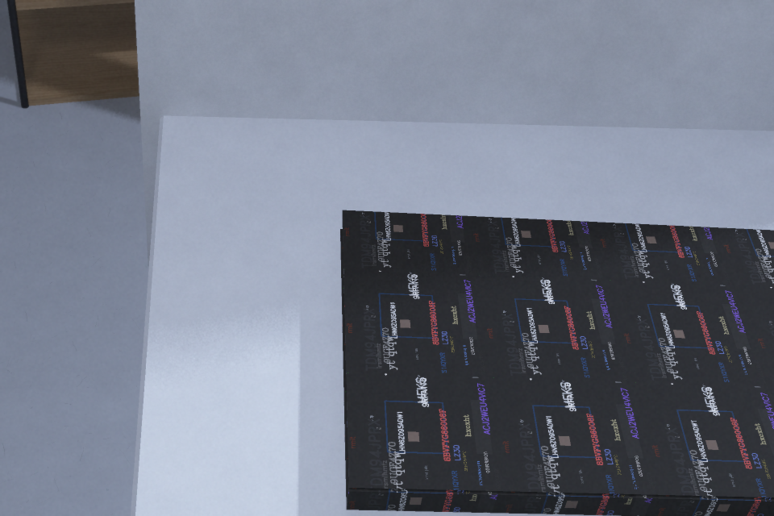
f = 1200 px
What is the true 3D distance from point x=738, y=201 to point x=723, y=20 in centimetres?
9.4 centimeters
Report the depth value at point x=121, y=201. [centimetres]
161.4 centimeters
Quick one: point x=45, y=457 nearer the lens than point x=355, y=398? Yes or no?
no
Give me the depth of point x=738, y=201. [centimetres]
62.8 centimeters
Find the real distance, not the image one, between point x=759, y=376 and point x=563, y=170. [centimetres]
16.3 centimeters
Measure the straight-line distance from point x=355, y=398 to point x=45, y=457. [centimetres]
90.5 centimeters
